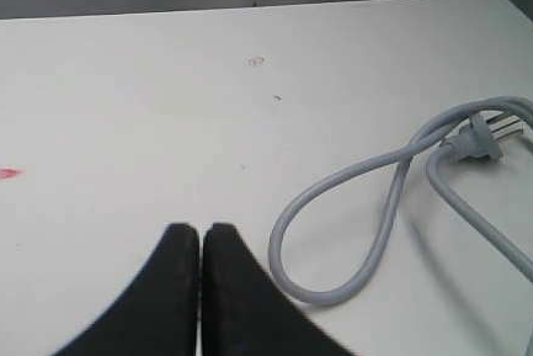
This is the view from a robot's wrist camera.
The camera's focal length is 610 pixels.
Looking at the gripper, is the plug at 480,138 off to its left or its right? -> right
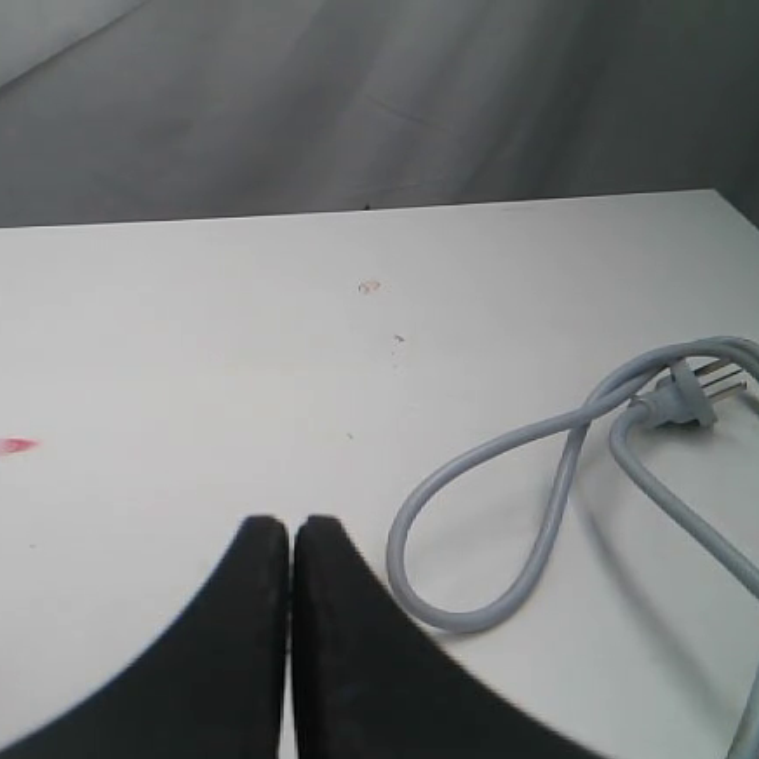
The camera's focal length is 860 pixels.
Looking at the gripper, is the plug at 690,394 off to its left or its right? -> right
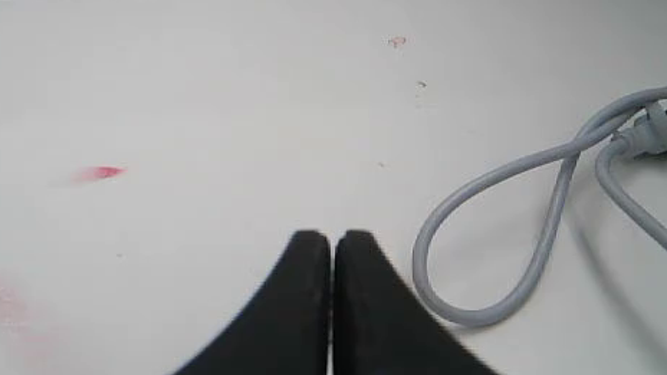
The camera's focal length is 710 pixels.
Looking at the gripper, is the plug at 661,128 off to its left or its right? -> right
